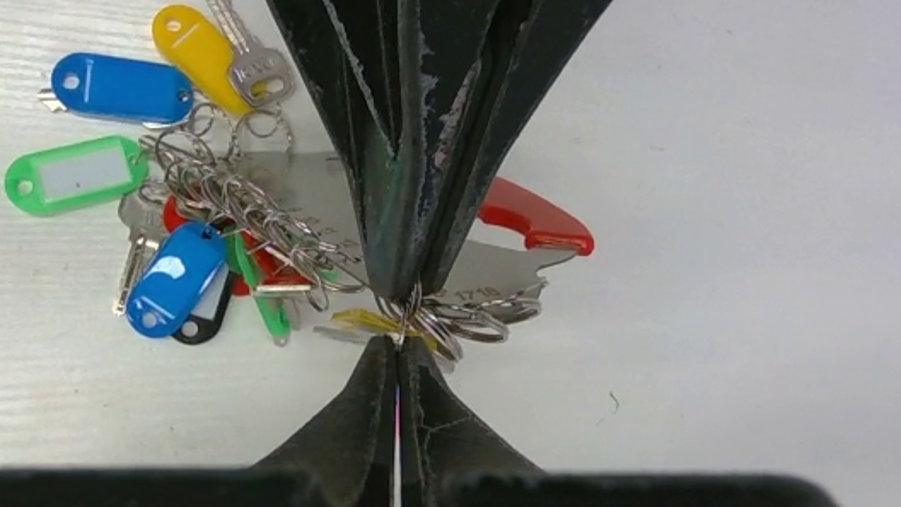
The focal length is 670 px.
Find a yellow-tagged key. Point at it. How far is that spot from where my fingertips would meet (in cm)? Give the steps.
Where the fingertips would meet: at (399, 349), depth ≈ 14.9 cm
Yellow-tagged key: at (190, 41), depth ≈ 24.7 cm
Ahead = object depth − fingertip depth = 24.7 − 14.9 = 9.8 cm
Right of the fingertips ≈ -7.9 cm
Down from the fingertips ≈ -10.3 cm
Straight-line distance = √(ahead² + right² + down²) = √(9.8² + (-7.9)² + (-10.3)²) = 16.3 cm
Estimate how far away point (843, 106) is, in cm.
35.0
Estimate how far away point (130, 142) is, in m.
0.245
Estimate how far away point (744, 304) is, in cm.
33.7
